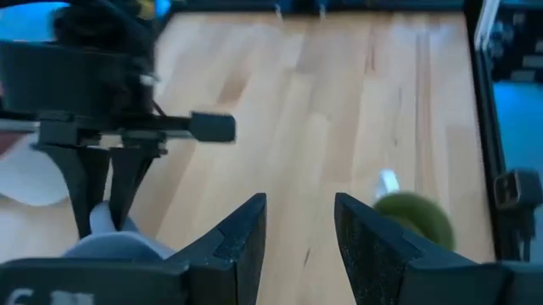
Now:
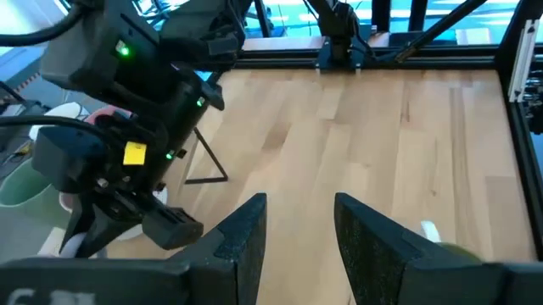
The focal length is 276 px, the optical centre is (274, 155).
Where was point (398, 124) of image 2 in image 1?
[362, 74]
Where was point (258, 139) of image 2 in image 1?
[213, 91]
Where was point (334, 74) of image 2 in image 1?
[297, 18]
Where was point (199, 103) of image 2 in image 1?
moved
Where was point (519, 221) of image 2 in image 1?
[474, 169]
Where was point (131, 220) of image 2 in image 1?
moved
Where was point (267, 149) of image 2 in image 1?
[223, 100]
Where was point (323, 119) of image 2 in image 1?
[284, 68]
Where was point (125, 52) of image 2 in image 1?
moved
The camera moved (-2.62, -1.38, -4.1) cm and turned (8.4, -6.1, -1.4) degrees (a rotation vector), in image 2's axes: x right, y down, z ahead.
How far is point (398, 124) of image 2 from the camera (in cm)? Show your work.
Same point in image 1: (362, 74)
Lens distortion: small
Without the rotation = (362, 74) rotated by (-8.4, 6.1, 1.4) degrees = (394, 117)
Shift in y = 117 - 124 = -7 px, too small to triangulate
Depth ≈ 58.9 cm
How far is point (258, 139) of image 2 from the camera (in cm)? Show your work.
Same point in image 1: (213, 91)
Lens distortion: small
Without the rotation = (213, 91) rotated by (-8.4, 6.1, 1.4) degrees = (245, 132)
Shift in x = 245 - 258 = -13 px
Pixels from centre = 245 - 274 = -29 px
Depth = (focal length × move right - pixels from centre × move ahead) / shift = (276 × (-2.62) - (-29) × (-4.1)) / (-13) = (-723.12 - 118.9) / (-13) = -842.02 / (-13) = 64.8 cm
